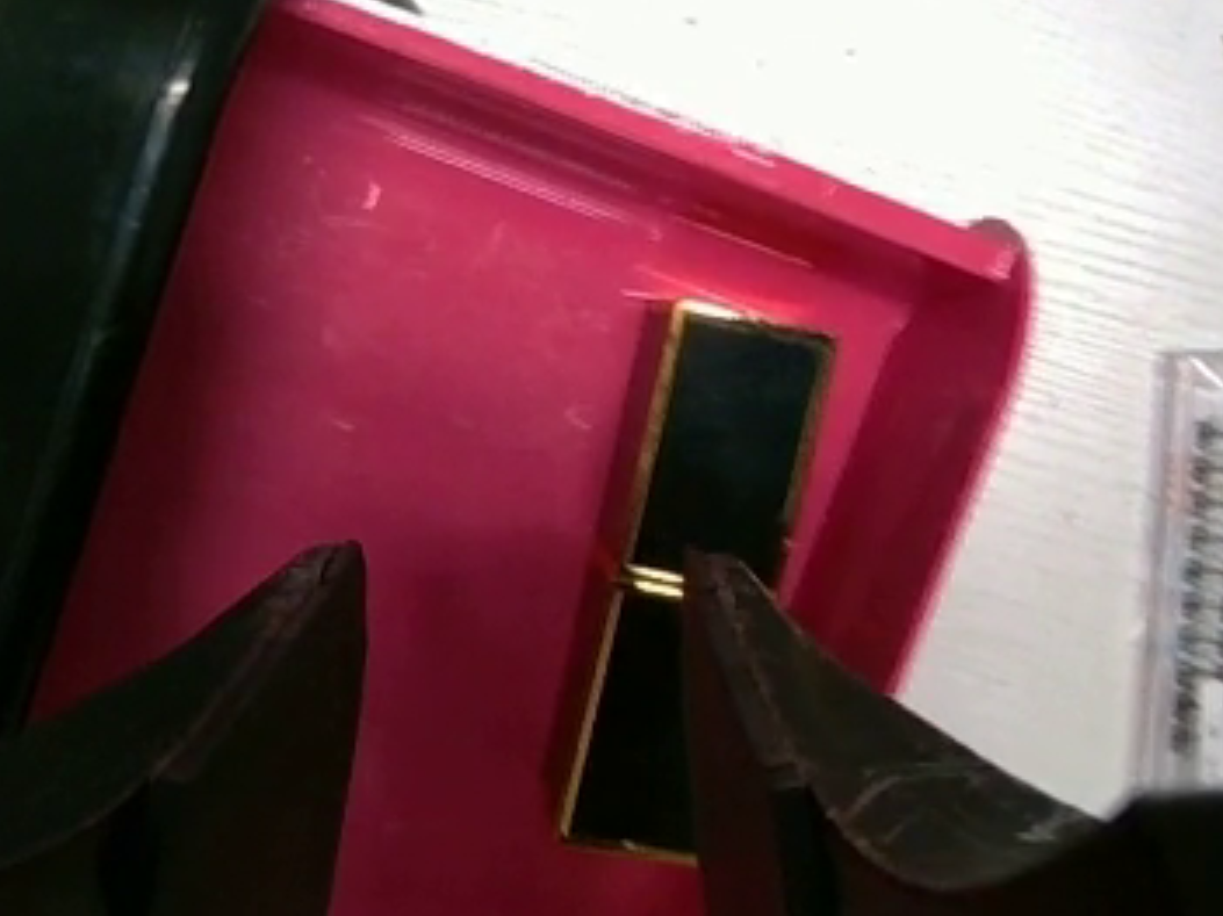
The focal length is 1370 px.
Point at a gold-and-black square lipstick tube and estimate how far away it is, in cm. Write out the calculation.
Location: (712, 468)
Opposite edges: (620, 849), (746, 317)
Apparent size = √((746 − 620)² + (849 − 317)²) = 547 px
Actual size ≈ 7.3 cm
Depth = focal length × actual size ÷ apparent size = 1370 × 7.3 ÷ 547 = 18.3 cm
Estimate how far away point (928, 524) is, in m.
0.17
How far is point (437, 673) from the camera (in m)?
0.20
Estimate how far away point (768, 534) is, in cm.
18.0
